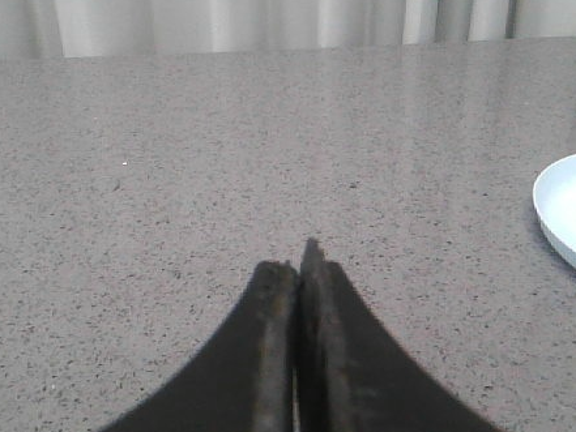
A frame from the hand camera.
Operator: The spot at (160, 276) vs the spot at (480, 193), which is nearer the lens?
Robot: spot at (160, 276)
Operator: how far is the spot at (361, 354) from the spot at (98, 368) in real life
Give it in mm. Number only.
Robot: 283
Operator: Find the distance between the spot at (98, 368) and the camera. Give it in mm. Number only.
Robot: 342
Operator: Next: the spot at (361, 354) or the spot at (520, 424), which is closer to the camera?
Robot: spot at (361, 354)
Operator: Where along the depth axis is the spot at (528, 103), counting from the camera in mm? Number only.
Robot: 614
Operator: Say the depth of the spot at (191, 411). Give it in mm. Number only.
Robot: 72
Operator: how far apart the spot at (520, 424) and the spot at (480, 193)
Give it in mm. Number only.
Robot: 206
